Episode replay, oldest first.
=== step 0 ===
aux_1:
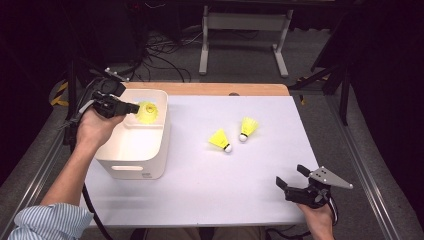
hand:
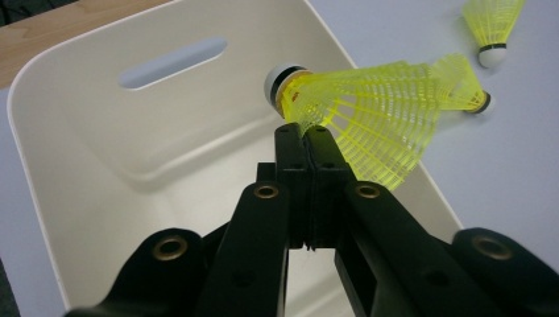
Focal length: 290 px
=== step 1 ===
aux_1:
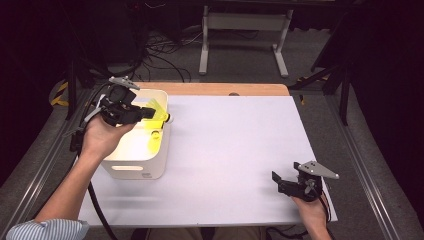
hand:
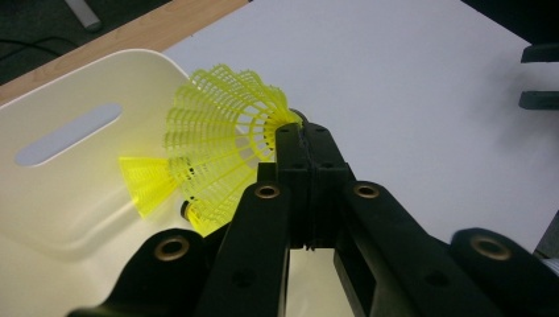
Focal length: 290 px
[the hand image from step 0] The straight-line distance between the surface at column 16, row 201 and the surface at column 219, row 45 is 24.4 cm.
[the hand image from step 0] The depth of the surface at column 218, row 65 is 23.8 cm.
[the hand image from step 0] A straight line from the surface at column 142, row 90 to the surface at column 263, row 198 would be 18.9 cm long.
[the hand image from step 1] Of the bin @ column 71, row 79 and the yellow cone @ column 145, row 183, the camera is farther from the yellow cone.
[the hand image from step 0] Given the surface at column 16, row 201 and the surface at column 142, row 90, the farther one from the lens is the surface at column 16, row 201.
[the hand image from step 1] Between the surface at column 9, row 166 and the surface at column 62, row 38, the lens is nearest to the surface at column 9, row 166.
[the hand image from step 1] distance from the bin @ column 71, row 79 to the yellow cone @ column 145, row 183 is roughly 10.7 cm
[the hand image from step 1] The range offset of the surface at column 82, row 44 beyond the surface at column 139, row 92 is 100.8 cm.
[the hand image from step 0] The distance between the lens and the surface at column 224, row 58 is 23.5 cm.
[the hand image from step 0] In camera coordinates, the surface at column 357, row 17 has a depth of 36.5 cm.
